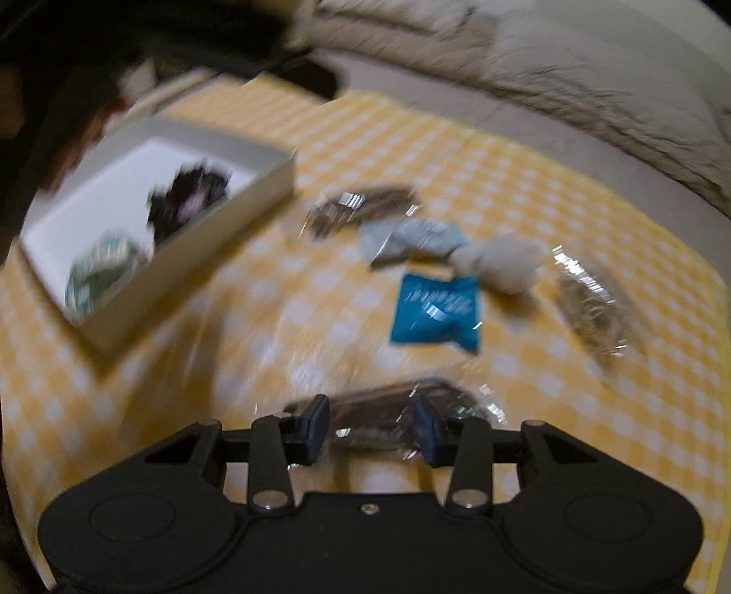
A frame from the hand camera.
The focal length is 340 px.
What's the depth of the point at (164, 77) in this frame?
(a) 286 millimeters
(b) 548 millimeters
(b)
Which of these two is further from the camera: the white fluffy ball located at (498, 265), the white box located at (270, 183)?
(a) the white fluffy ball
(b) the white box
(b)
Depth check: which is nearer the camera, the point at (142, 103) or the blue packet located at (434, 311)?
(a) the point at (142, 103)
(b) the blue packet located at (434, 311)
(b)
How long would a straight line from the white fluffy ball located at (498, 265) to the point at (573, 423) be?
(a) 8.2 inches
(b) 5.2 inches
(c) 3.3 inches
(b)
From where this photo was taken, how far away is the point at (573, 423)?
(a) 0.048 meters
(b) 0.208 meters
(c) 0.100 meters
(b)
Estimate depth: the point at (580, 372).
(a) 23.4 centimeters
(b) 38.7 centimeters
(a)
